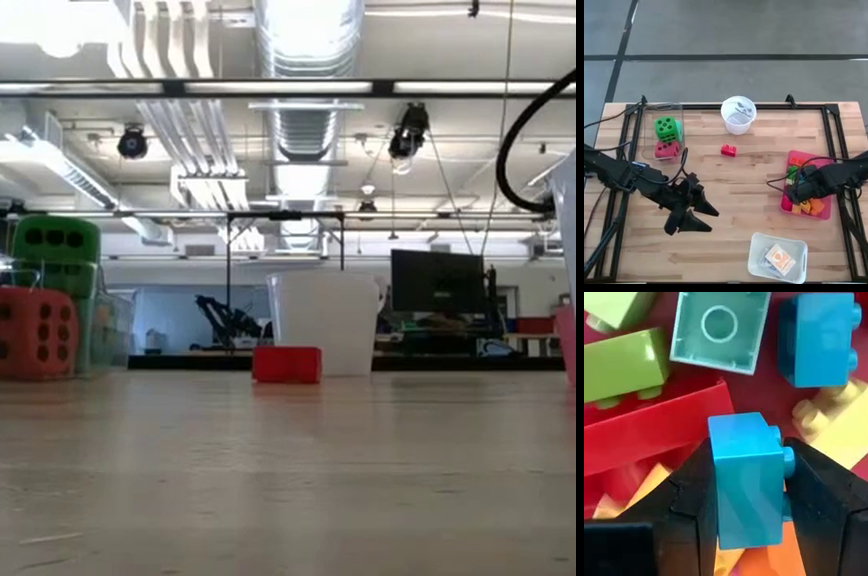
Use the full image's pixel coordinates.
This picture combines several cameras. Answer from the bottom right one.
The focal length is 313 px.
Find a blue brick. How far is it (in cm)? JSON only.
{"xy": [747, 475], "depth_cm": 8.3}
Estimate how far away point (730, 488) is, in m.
0.083
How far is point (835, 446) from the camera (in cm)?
11.2
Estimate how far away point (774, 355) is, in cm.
13.3
